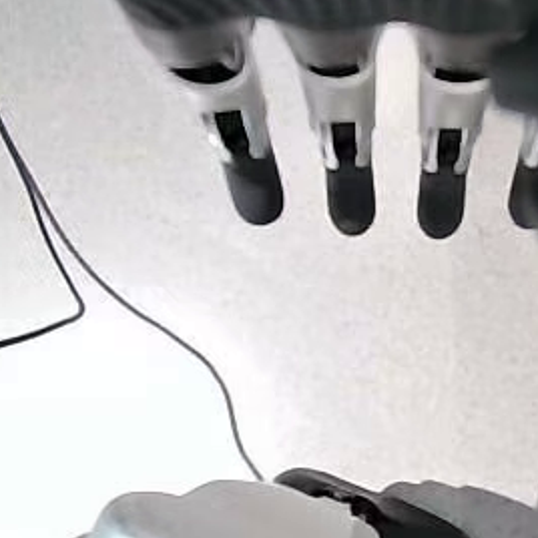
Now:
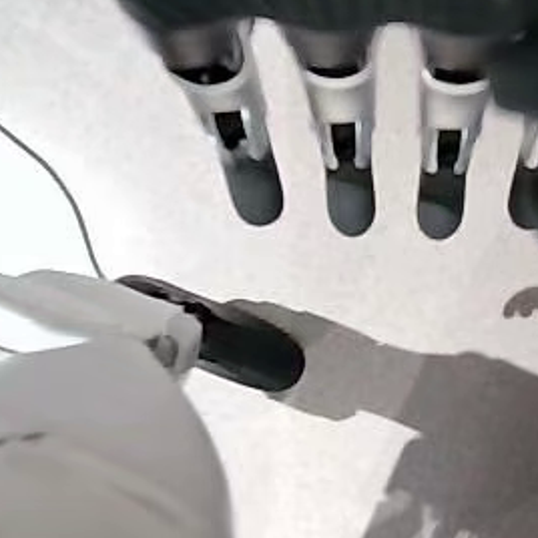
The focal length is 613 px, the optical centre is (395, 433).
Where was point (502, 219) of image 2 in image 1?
out of view
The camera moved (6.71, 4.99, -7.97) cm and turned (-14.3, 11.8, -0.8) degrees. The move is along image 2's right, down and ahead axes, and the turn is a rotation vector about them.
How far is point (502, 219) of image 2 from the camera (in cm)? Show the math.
Match in image 1: out of view, so can't triangulate
Estimated depth ≈ 57.6 cm
